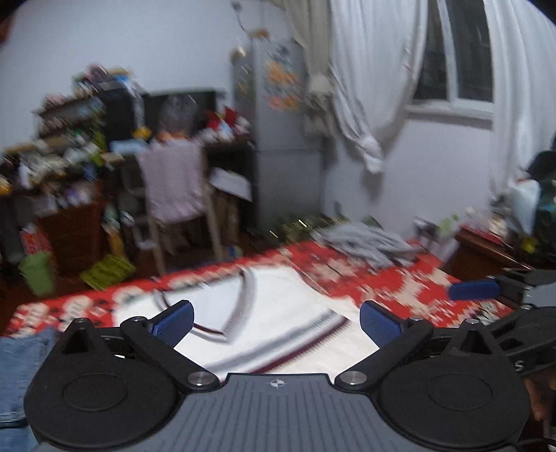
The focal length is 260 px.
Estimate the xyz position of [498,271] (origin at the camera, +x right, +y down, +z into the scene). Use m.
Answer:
(0.712, 0.094, 0.610)

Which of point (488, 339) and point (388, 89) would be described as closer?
point (488, 339)

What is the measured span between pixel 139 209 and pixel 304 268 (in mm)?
1589

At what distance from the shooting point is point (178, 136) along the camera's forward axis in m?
1.599

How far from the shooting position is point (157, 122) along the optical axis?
61.86 inches

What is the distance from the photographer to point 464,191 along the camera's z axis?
0.979 meters

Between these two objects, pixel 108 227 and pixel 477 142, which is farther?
pixel 108 227

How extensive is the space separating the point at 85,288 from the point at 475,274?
199.6cm

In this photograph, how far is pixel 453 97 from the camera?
93.9 centimetres

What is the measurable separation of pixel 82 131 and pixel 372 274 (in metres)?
2.051

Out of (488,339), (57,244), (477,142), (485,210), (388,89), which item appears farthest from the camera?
(57,244)

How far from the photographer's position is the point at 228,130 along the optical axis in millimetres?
1595

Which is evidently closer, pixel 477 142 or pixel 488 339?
pixel 488 339

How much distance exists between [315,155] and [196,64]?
1.230 m

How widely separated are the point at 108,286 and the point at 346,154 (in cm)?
174.4

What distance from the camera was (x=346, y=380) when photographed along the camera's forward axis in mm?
57

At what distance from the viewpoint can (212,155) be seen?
66.40 inches

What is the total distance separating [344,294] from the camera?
1.494ft

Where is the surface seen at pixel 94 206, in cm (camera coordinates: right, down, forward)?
(-119.0, -23.5, 135.5)

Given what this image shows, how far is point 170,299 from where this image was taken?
1.468 feet

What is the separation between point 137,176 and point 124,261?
2.086 feet

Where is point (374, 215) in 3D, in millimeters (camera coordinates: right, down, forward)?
(628, -178, 1605)

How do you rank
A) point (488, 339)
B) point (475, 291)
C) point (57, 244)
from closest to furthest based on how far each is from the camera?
point (488, 339), point (475, 291), point (57, 244)
